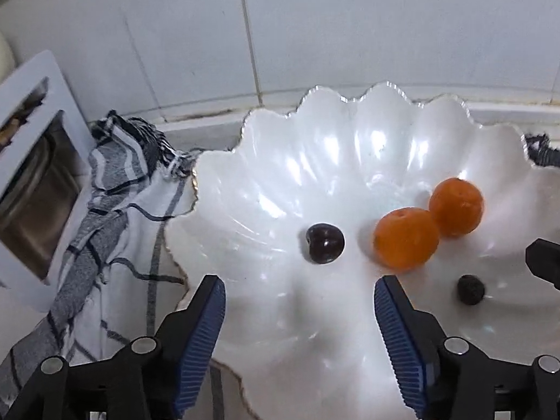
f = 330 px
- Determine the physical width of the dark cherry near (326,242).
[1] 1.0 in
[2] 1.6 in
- [1]
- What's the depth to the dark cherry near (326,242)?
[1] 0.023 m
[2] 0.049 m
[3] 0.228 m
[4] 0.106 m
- [3]
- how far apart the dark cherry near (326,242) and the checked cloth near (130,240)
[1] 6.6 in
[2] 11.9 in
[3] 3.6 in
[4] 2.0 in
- [1]
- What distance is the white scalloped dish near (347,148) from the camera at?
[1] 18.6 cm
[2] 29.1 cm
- [2]
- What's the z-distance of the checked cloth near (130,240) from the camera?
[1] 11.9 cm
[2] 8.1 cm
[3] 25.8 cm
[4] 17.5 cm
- [3]
